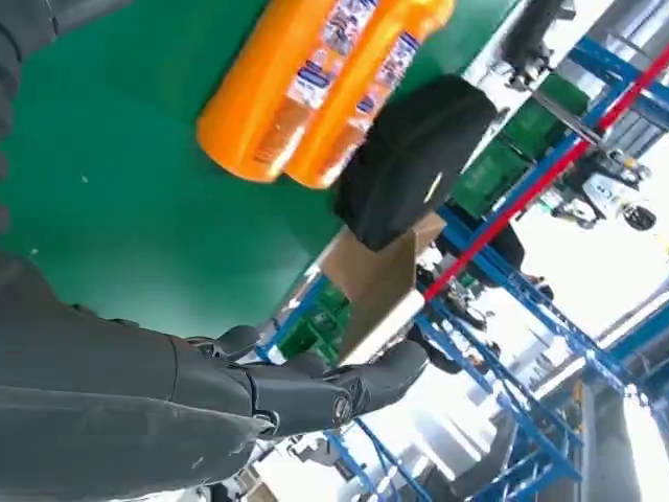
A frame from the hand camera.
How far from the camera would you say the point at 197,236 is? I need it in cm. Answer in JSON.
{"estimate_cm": 54.3}

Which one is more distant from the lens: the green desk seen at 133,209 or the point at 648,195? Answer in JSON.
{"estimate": "point at 648,195"}

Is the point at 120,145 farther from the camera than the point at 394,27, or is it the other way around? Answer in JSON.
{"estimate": "point at 394,27"}

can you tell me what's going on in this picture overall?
a dark robotic arm and hand are reaching over a green work surface in what looks like a workshop or warehouse, and the view is tilted. two orange bottles with labels, a black case-like item and an open cardboard box are around the surface. blue metal shelving with a red bar and bright lights fill the background.

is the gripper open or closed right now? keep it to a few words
hard to tell from here

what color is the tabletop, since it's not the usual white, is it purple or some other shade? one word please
green

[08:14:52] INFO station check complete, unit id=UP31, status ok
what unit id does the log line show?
the unit id in the log is UP31.

